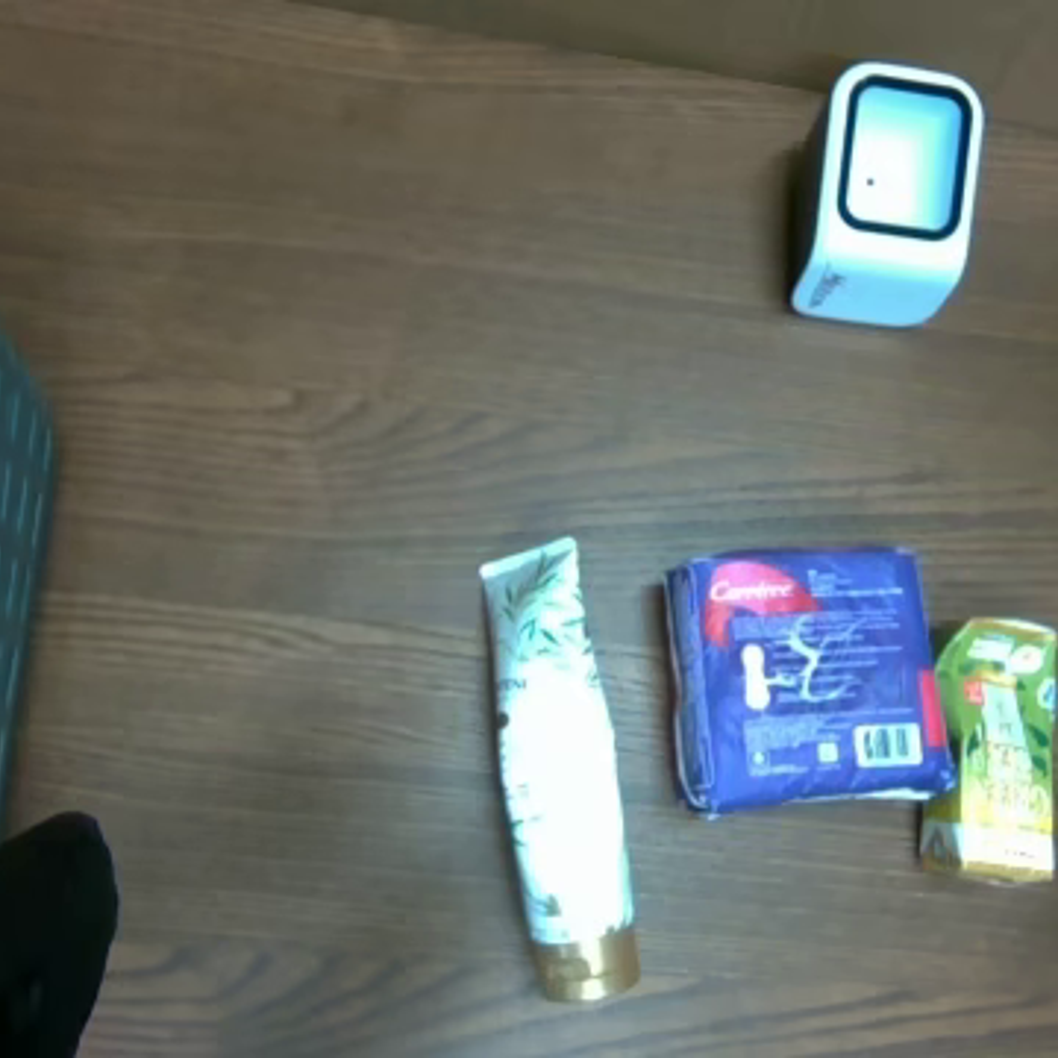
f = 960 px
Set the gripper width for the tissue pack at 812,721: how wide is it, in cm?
Roughly 12.5 centimeters
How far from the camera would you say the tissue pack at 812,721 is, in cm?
Roughly 45.7 centimeters
